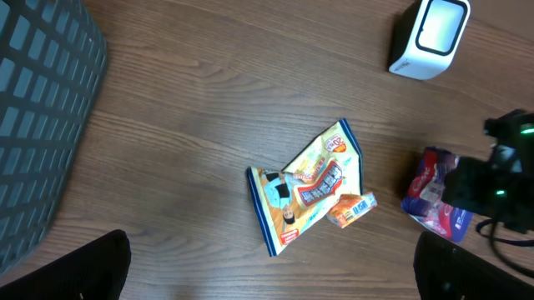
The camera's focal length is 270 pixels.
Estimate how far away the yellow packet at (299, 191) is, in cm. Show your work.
Real size ≈ 19.8 cm
Edge pixels: (257, 214), (362, 159)
Size in pixels = √((362 − 257)² + (214 − 159)²) = 119 px
Depth = focal length × real size / size in pixels = 270 × 19.8 / 119 = 44.9 cm
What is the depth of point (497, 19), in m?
0.55
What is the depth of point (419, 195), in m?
0.44
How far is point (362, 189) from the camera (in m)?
0.44
